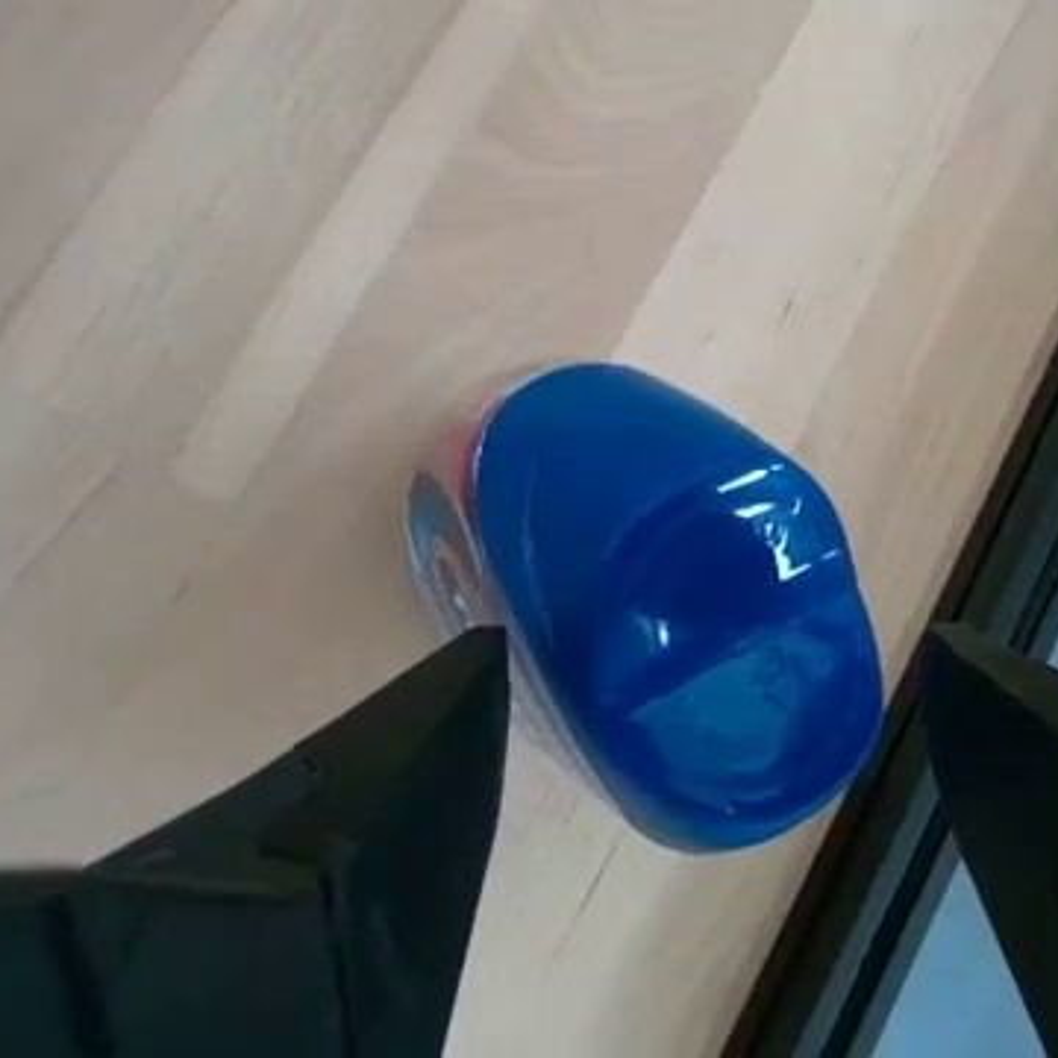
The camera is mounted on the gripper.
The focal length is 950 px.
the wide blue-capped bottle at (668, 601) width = 4 cm
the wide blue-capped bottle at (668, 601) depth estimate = 11 cm
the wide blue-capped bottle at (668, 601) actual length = 7 cm
